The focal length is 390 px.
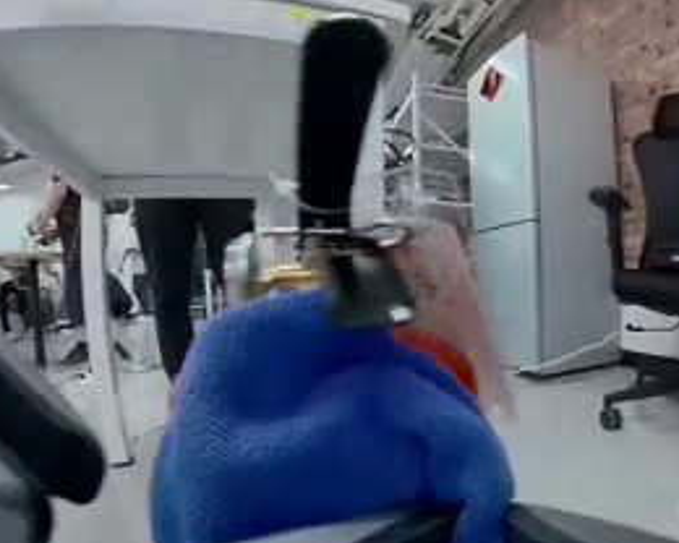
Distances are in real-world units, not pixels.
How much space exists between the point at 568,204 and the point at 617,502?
1289mm

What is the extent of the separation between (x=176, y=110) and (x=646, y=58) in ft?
6.332

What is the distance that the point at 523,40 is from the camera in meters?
1.464

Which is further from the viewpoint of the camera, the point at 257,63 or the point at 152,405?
the point at 152,405

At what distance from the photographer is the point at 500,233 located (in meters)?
1.668

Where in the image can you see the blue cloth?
(330, 424)

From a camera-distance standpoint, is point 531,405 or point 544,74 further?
point 544,74

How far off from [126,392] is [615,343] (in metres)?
2.309

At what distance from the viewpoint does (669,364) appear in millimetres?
1219

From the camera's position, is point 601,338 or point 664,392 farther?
point 601,338

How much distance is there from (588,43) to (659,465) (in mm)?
2195

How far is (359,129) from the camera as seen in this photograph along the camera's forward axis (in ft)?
0.379

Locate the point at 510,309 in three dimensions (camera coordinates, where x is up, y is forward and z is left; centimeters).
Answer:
(-16.1, 160.1, -73.6)

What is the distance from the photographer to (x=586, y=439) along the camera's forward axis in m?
0.828

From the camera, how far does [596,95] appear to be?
153.4 centimetres

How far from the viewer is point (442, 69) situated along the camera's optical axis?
11.687 ft

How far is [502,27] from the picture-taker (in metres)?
2.708

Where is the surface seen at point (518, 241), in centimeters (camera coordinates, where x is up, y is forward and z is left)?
(13.9, 153.5, -73.6)
